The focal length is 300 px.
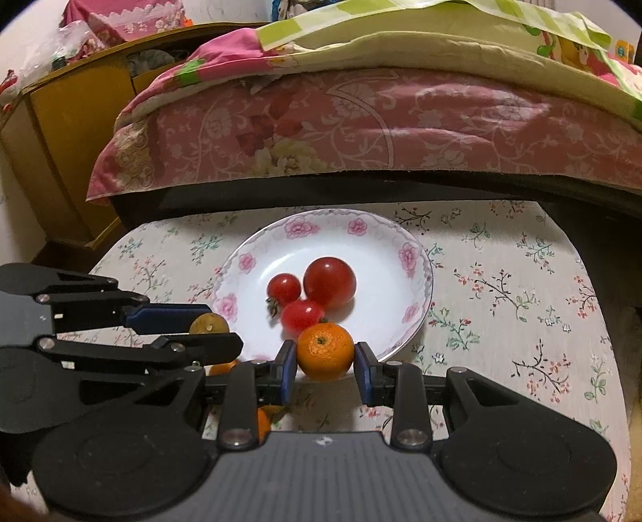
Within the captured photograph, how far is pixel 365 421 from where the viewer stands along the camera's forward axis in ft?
0.615

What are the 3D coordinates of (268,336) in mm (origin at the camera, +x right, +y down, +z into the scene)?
(-46, 46, 239)

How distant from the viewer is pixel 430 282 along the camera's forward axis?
217 mm

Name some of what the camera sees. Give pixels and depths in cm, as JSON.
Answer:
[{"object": "tangerine", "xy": [325, 351], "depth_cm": 14.2}]

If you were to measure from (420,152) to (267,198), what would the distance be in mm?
192

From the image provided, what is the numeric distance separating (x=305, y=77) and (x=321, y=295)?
235mm

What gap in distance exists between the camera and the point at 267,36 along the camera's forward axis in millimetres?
250

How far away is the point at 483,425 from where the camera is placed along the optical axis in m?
0.055

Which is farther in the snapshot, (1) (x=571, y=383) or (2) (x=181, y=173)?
(2) (x=181, y=173)

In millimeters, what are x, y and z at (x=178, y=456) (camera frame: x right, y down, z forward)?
(-27, 33, 44)

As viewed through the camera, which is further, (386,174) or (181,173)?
(181,173)

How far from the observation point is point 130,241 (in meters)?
0.370

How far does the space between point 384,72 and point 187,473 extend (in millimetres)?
337

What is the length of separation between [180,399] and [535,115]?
34.5 cm

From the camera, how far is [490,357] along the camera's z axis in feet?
0.657

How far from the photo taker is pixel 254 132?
0.305 metres

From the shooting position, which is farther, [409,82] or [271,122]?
[271,122]

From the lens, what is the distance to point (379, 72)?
252mm
